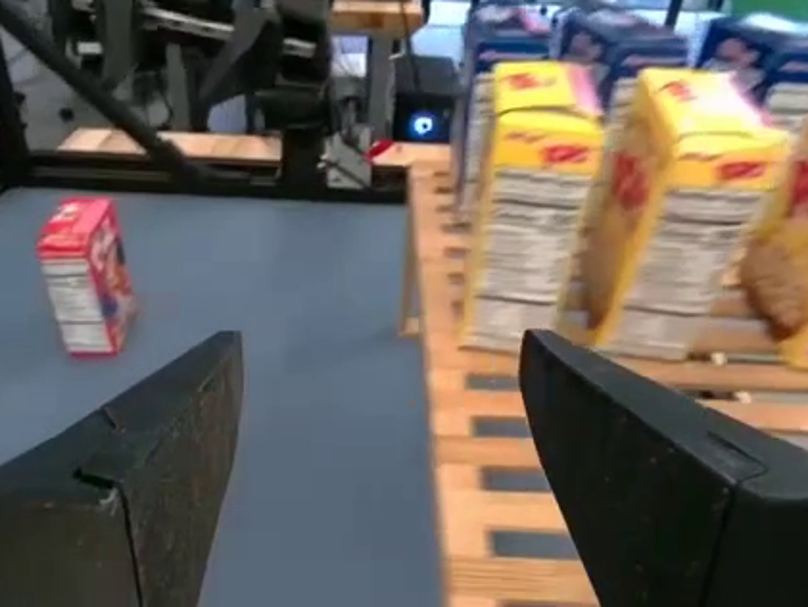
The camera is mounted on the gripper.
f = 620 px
How far to the left or right of where the gripper is pointing is the blue box at pixel 784,58? A rough figure will do.
Answer:
right 240 mm
What forward advance puts the fingertips level with the blue box at pixel 784,58? A rough figure will do.
Answer:
265 mm
Should the arm shift up or down, in the image from its camera, to be aimed at the blue box at pixel 784,58?
Answer:
up
